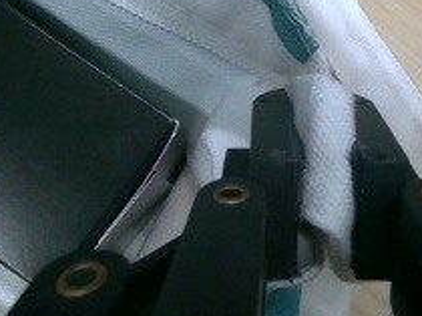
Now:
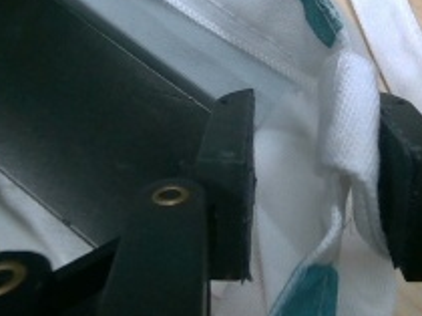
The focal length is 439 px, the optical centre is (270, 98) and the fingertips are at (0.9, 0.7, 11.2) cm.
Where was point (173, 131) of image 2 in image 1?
[100, 124]
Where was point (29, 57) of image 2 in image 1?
out of view
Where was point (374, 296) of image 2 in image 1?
[331, 296]
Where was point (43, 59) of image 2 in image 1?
out of view
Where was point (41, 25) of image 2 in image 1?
out of view
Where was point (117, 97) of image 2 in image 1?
[31, 85]
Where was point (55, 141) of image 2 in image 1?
out of view
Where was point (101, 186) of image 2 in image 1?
[13, 192]
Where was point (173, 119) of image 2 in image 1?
[99, 110]
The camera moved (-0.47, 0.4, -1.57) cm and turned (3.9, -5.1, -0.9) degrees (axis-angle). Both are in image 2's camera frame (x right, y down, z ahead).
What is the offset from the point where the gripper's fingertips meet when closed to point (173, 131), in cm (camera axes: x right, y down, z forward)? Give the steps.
Same point in image 1: (100, 124)
Lens distortion: small
Without the rotation = (100, 124) rotated by (-3.9, 5.1, 0.9) degrees = (142, 151)
Parallax in x = 142 − 173 = -31 px
Pixels from centre = 142 − 270 = -128 px
Depth = (focal length × move right − pixels from centre × move ahead) ÷ parallax = (439 × (-0.47) − (-128) × (-1.57)) ÷ (-31) = (-206.33 − 200.96) ÷ (-31) = -407.29 ÷ (-31) = 13.1 cm
Right of the camera = (x − centre x) × depth ÷ focal length = (173 − 270) × 13.1 ÷ 439 = -2.9 cm
Down from the camera = (y − centre y) × depth ÷ focal length = (131 − 98) × 13.1 ÷ 439 = 1.0 cm
From the fingertips = (right, down, depth) − fingertips = (-2.9, 1.0, 13.1) − (0.9, 0.7, 11.2) = (-3.8, 0.3, 1.9) cm
Between the fingers? no
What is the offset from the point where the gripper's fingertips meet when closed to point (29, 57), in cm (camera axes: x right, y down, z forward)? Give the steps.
Same point in image 1: out of view, so can't triangulate
Depth by eye ≈ 13.2 cm
Right of the camera = (x − centre x) × depth ÷ focal length = (29 − 270) × 13.2 ÷ 439 = -7.2 cm
Down from the camera = (y − centre y) × depth ÷ focal length = (57 − 98) × 13.2 ÷ 439 = -1.2 cm
From the fingertips = (right, down, depth) − fingertips = (-7.2, -1.2, 13.2) − (0.9, 0.7, 11.2) = (-8.1, -1.9, 2.0) cm
Between the fingers? no
